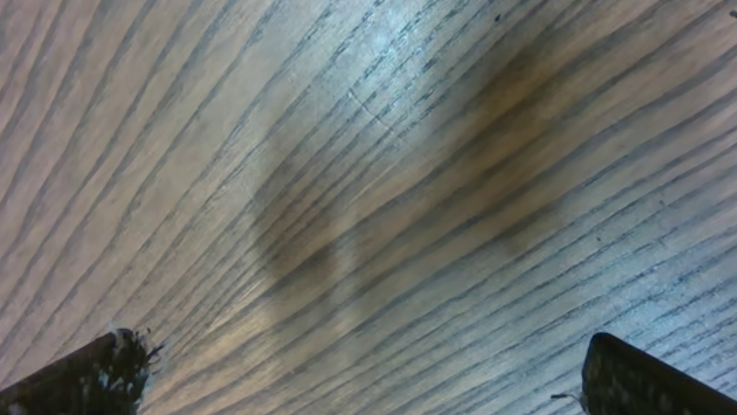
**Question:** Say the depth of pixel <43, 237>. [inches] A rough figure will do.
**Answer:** 6 in.

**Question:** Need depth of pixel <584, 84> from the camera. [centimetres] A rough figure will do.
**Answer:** 11 cm.

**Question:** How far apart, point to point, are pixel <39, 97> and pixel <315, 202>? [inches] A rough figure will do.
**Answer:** 4 in.

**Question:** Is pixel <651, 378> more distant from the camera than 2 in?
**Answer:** Yes.

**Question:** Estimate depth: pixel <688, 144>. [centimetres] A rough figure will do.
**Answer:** 11 cm.

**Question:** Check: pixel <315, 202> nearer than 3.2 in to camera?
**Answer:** No.

